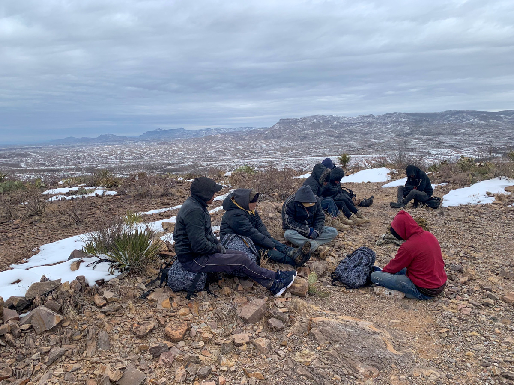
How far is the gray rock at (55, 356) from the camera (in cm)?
238.9
